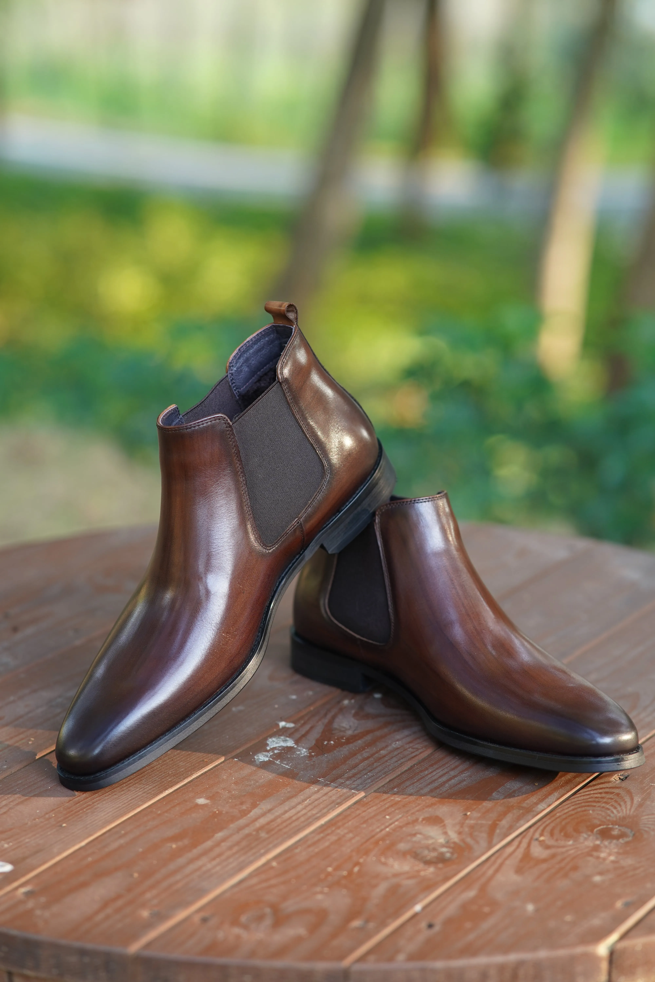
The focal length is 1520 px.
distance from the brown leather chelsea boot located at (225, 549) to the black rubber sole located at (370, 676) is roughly 0.151 m
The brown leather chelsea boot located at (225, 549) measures 0.093 m across.
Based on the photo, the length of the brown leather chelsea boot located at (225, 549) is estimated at 0.316 m.
